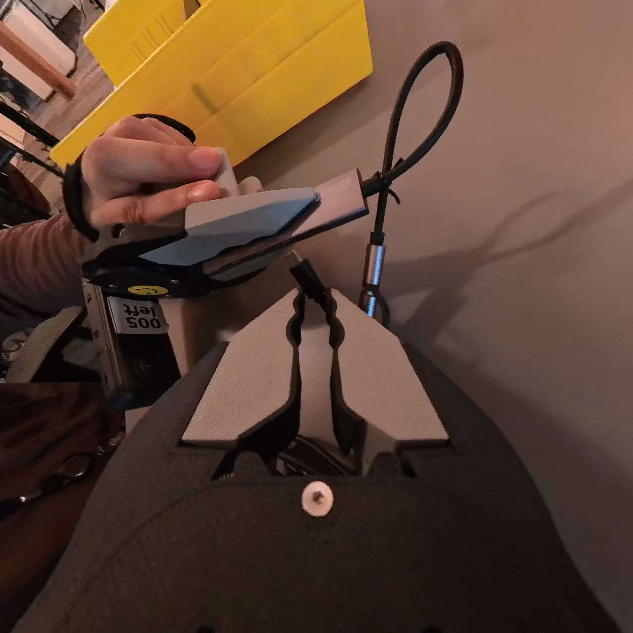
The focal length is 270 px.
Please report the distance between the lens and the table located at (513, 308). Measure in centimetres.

14.1

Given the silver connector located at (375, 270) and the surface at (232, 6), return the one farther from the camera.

surface at (232, 6)

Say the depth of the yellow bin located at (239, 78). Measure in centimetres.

20.9

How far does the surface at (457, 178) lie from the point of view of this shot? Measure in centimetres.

17.6

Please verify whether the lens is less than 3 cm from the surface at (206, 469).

Nope

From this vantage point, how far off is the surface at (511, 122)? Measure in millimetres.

171

